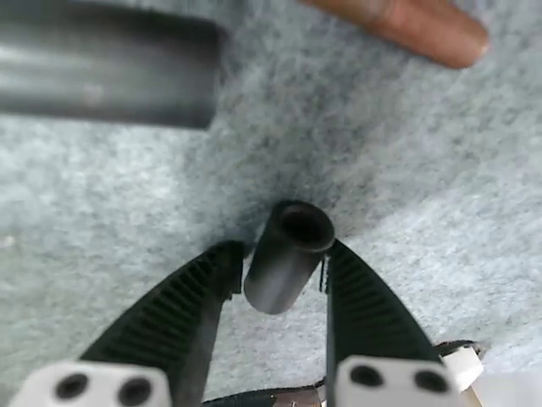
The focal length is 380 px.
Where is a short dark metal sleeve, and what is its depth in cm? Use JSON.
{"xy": [273, 281], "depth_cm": 10.4}
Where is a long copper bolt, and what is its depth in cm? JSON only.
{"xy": [434, 29], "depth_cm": 6.7}
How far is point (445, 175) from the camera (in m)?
0.110
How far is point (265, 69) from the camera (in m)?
0.074
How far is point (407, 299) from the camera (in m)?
0.173
